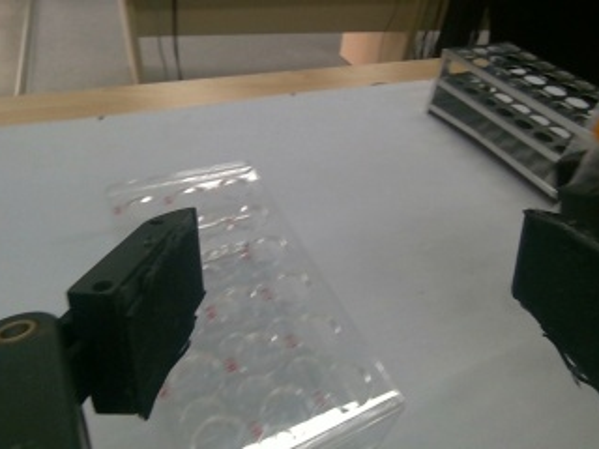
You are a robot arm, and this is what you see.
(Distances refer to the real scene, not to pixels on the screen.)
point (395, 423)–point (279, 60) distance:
223.7 centimeters.
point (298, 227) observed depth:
30.6 centimeters.
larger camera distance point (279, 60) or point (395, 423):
Point (279, 60).
